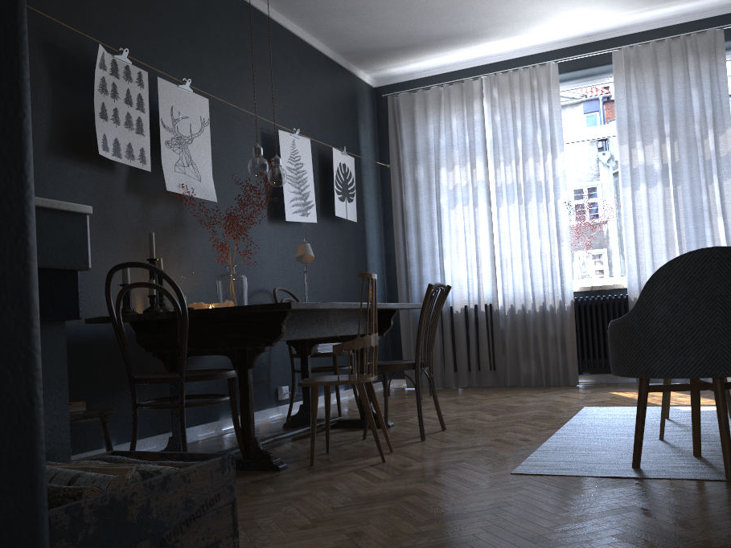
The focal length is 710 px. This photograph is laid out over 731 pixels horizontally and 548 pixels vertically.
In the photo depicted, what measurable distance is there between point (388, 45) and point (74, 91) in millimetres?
3233

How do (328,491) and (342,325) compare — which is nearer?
(328,491)

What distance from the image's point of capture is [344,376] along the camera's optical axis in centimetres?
338

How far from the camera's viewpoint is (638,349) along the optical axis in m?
2.62

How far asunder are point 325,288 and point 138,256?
2.12 metres

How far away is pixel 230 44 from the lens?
4887 mm

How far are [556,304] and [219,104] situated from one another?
10.4ft

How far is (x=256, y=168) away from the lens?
3769mm

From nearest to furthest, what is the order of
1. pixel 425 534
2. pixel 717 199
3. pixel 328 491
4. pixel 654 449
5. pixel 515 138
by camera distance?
pixel 425 534
pixel 328 491
pixel 654 449
pixel 717 199
pixel 515 138

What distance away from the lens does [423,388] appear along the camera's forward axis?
6565 mm

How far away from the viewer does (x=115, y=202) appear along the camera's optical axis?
378 cm

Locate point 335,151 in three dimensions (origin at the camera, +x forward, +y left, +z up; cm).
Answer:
(595, 25, 101)

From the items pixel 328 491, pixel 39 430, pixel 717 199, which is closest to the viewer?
pixel 39 430

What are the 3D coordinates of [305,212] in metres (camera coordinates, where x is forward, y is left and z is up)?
(5.44, 0.45, 0.47)

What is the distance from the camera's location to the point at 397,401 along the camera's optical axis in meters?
5.60

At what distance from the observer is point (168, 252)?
13.5 ft

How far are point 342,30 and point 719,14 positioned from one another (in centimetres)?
304

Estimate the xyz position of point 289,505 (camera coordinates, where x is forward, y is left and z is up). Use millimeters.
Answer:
(2455, 265, -806)

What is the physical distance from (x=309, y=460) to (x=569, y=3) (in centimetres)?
415

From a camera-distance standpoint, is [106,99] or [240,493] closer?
[240,493]

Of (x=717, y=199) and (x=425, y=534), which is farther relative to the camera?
(x=717, y=199)

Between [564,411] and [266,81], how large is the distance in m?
3.12

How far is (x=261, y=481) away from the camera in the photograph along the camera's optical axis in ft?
9.46
